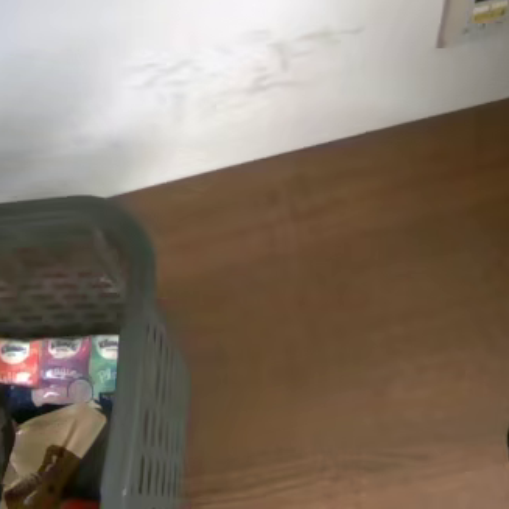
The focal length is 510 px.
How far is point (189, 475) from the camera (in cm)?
53.8
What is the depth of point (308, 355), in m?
0.582
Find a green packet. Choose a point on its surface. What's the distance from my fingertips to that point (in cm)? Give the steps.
Where the fingertips would meet: pixel (260, 412), depth ≈ 9.5 cm
Green packet: pixel (101, 343), depth ≈ 51.6 cm
Forward = object depth - fingertip depth = 51.6 - 9.5 = 42.1 cm
Right of the fingertips ≈ -16.3 cm
Down from the fingertips ≈ 8.4 cm
Straight-line distance = sqrt(forward^2 + right^2 + down^2) = sqrt(42.1^2 + (-16.3)^2 + 8.4^2) = 45.9 cm
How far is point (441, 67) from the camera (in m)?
0.642
